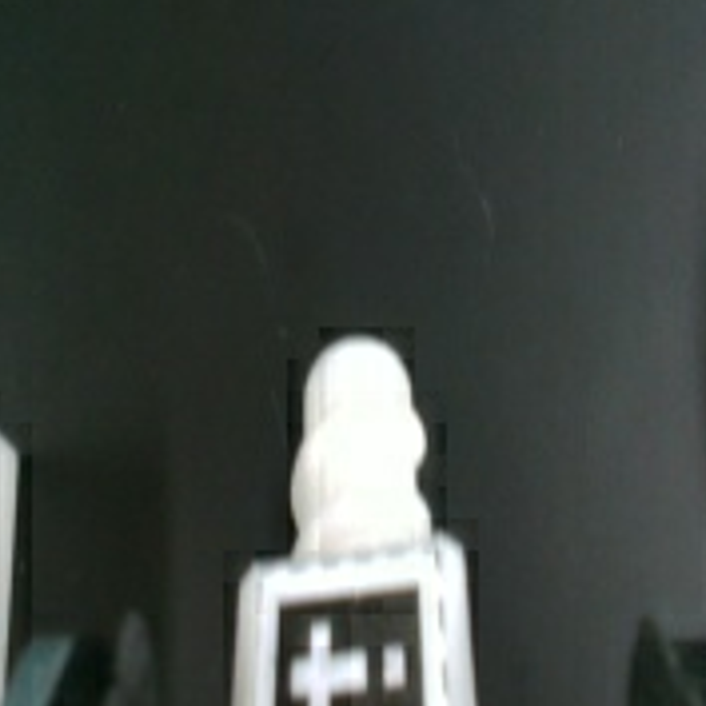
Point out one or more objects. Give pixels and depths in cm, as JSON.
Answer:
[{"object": "short white cylinder leg", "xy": [360, 512], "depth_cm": 9.4}]

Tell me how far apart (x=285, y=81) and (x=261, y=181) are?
17 millimetres

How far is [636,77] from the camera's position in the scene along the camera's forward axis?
0.462ft

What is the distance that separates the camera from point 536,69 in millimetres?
146

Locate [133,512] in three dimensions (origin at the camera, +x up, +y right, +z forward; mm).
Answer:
(-19, -46, 133)

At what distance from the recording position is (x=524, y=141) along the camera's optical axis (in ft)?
0.464

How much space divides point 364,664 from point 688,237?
3.52 inches

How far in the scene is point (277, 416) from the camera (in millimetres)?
134

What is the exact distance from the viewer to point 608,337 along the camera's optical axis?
0.414 feet

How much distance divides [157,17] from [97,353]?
57 mm

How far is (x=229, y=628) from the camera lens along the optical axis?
12.3 centimetres

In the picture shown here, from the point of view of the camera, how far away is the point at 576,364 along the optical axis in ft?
0.412

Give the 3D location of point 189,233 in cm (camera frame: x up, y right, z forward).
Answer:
(1.6, -3.9, 15.0)

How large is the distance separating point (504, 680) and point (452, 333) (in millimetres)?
41

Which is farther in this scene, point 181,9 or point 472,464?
point 181,9

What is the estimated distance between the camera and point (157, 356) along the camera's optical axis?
0.143 m

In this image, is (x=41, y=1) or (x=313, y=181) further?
(x=41, y=1)

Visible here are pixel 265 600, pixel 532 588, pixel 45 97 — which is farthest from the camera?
pixel 45 97
